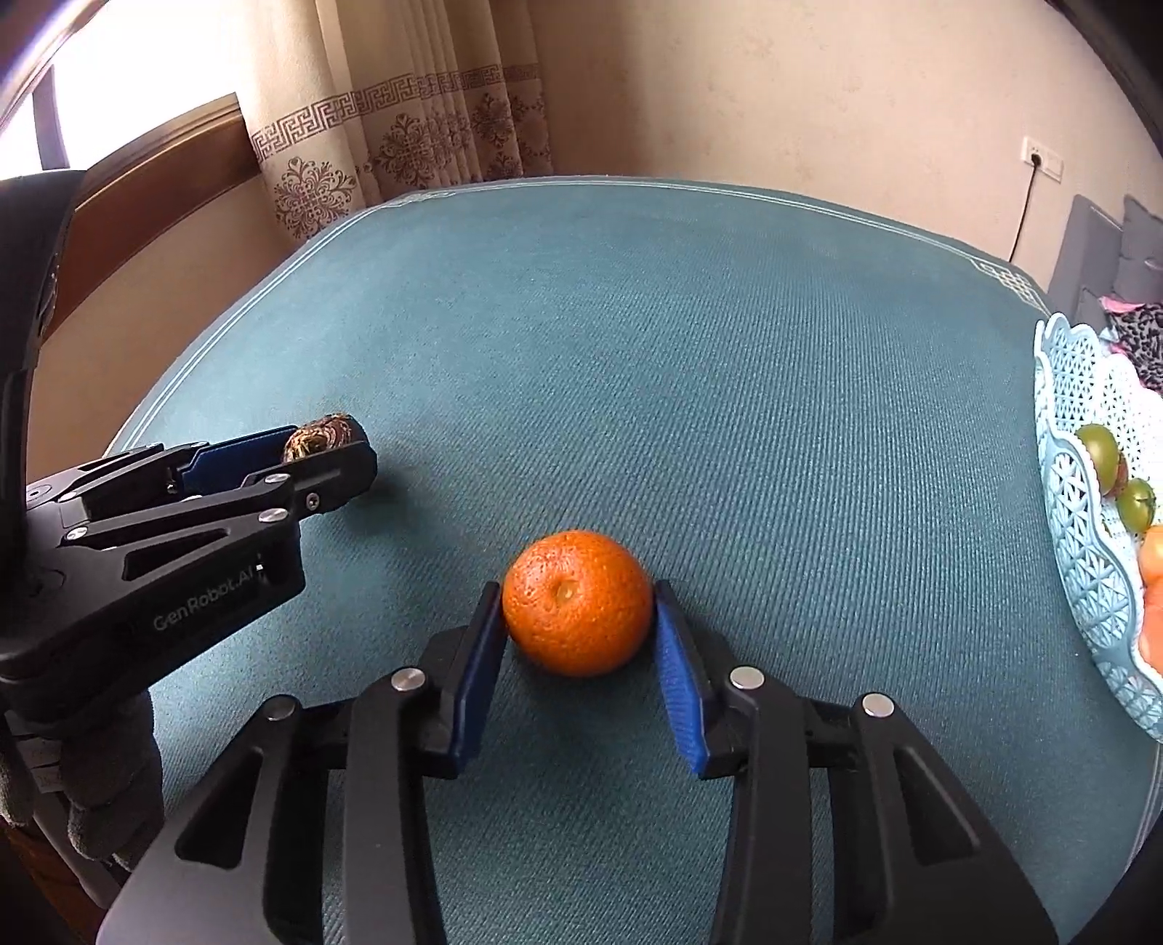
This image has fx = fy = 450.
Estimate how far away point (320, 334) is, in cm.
24.7
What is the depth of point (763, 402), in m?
0.170
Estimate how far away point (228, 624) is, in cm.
6.4
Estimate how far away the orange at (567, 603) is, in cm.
10.7
